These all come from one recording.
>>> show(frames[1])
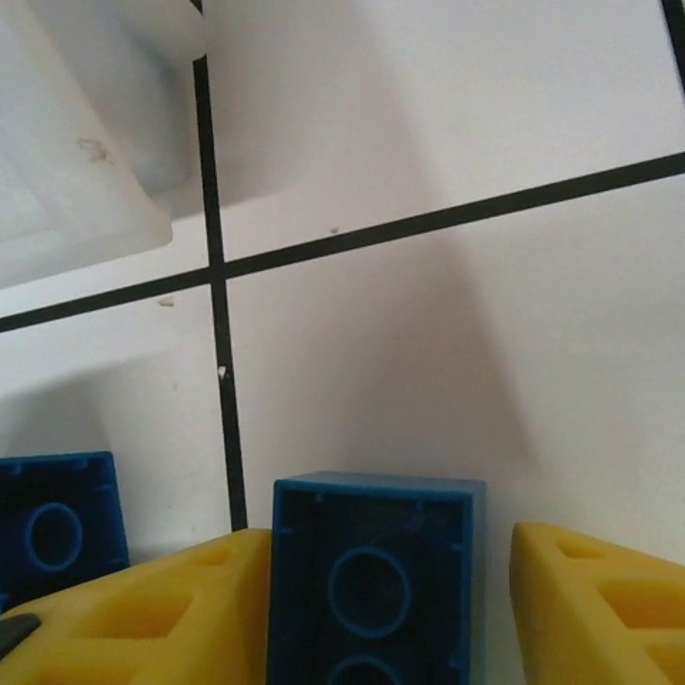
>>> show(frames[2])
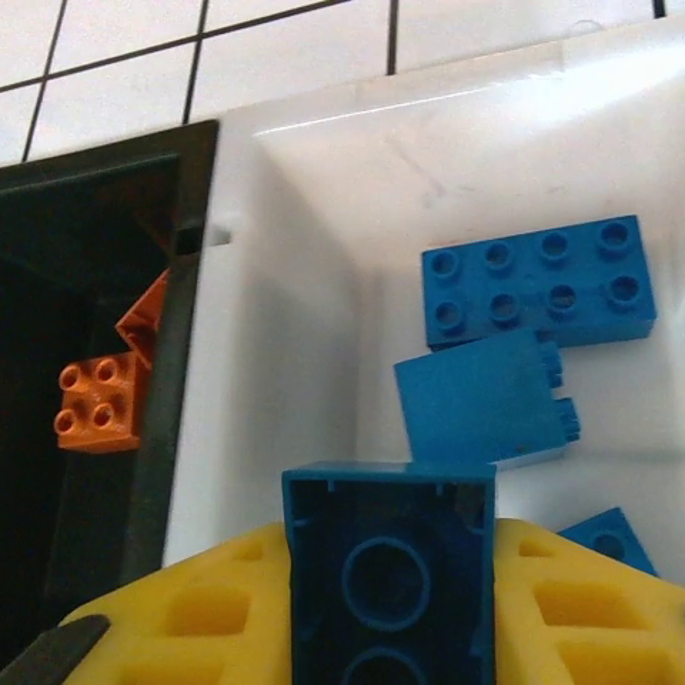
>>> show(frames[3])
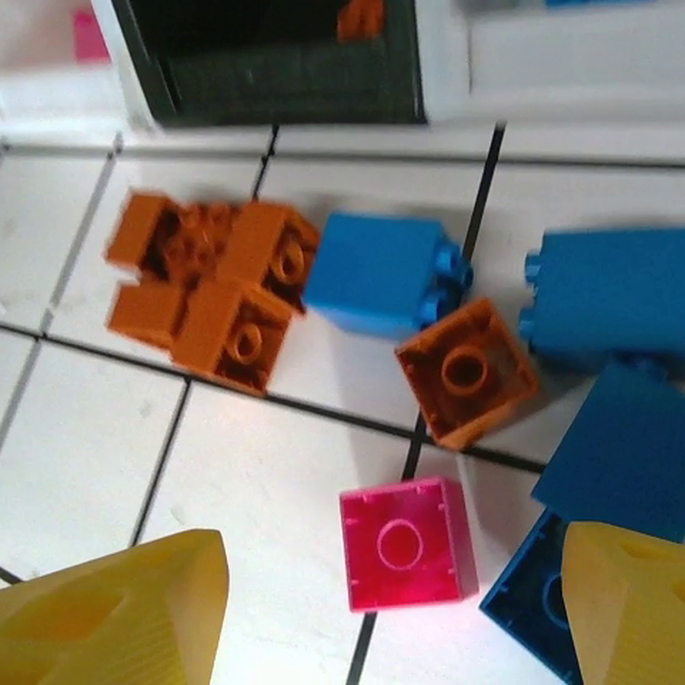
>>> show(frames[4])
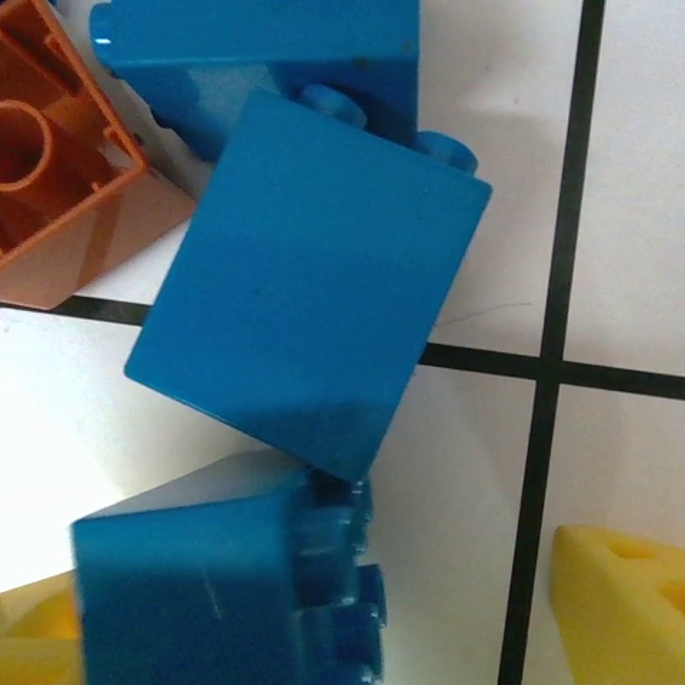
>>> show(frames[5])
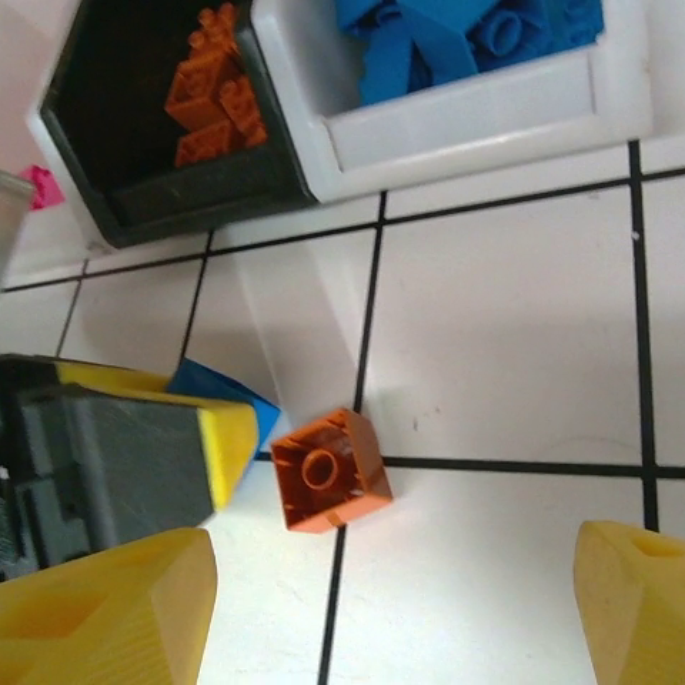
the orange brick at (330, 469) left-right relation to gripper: left
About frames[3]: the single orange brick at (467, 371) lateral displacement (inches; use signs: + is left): -1
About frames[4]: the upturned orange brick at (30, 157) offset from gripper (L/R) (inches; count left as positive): 2
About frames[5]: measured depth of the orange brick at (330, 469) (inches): 8
